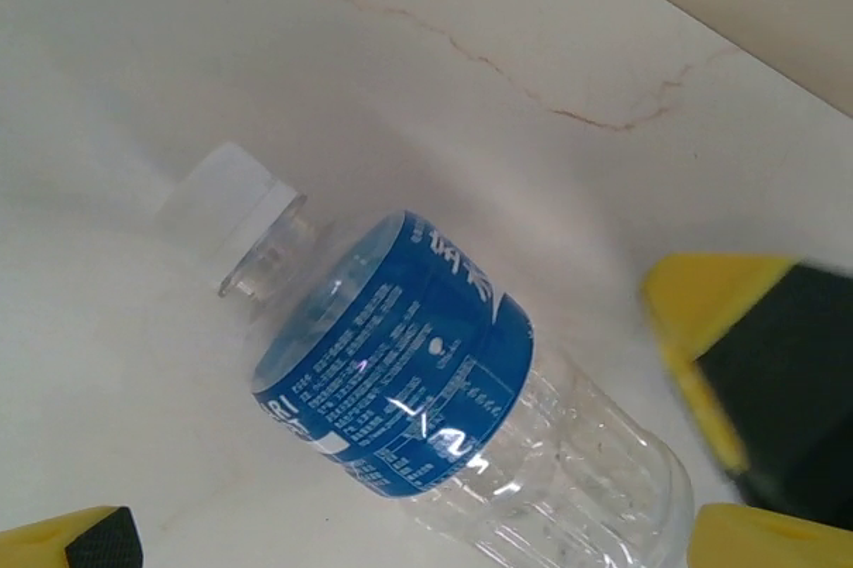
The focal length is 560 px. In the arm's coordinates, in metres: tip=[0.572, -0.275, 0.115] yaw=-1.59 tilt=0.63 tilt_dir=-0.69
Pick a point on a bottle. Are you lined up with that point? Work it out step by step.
Bottle: at (391, 355)
Spot straight below the gripper: (295, 447)
Gap right in the picture ≈ 0.007 m
Gap up in the picture ≈ 0.029 m
Picture right, in the arm's axes = (cos(yaw), sin(yaw)) = (cos(-1.59), sin(-1.59)) = (-0.019, -1.000)
Picture up, in the arm's axes = (-sin(yaw), cos(yaw)) = (1.000, -0.019)
Move = gap right × picture right + gap up × picture up = 0.007 × (-0.019, -1.000) + 0.029 × (1.000, -0.019) = (0.029, -0.008) m
Target = tip + move = (0.572, -0.275) + (0.029, -0.008) = (0.601, -0.283) m
Distance to move = √(0.029² + (-0.008)²) = 0.030 m
Lined up (within 0.02 m)? 0.030 ≥ 0.02, so no
